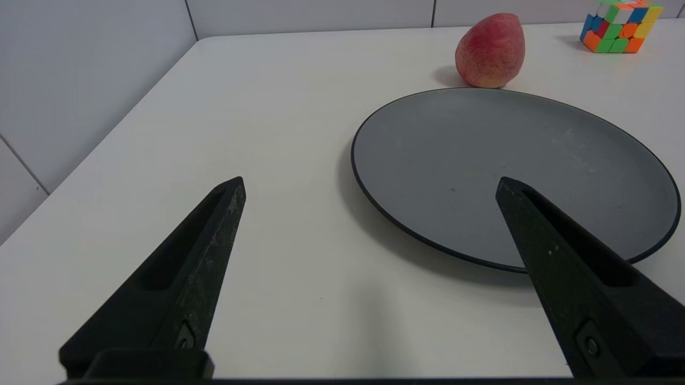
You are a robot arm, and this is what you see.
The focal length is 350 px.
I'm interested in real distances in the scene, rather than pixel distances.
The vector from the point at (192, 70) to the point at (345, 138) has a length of 27cm.
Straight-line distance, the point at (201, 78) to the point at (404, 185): 32cm.
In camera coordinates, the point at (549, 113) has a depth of 31cm.
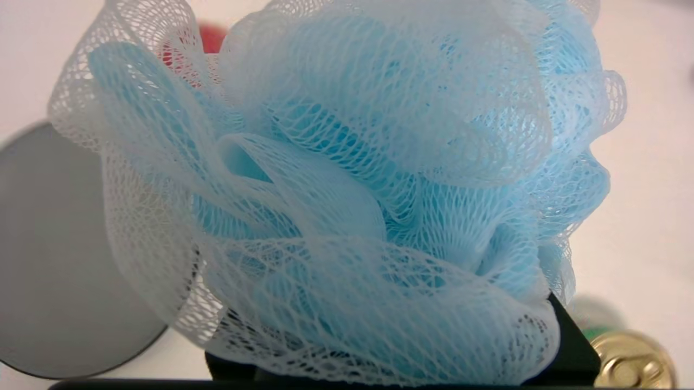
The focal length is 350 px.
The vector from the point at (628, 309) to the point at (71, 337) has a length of 48cm.
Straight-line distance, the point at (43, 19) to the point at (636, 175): 60cm.
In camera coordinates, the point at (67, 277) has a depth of 32cm.
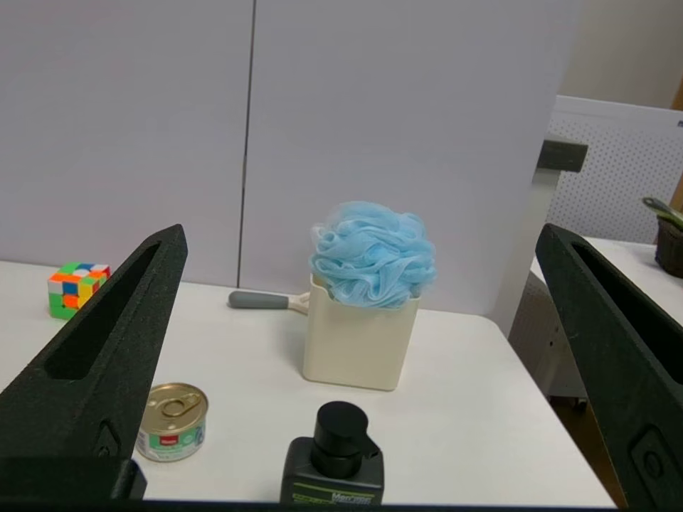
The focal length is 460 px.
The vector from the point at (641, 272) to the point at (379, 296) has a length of 90cm.
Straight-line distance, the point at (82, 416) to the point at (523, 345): 118cm.
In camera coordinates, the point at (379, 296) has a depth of 46cm.
